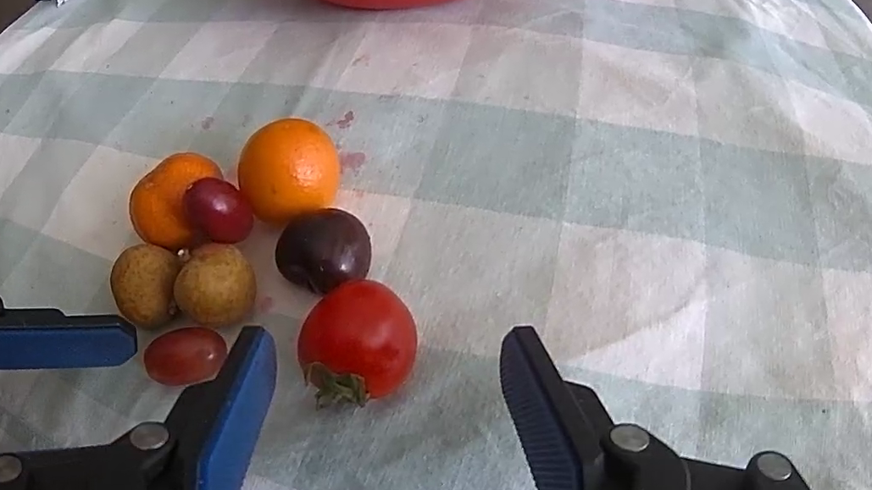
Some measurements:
How far is the tomato @ (x=357, y=338) from the worktop @ (x=679, y=168), in centimeters? A rough figure will do. Answer: 14 cm
How far should the jaws open to grab the tomato, in centimeters? A rough figure will do. Answer: 3 cm
What is the depth value of the worktop, in centimeters? A rough figure will do. Answer: 18 cm
So how far away from us is the tomato in this picture, in centimeters? A rough figure will do. Answer: 13 cm
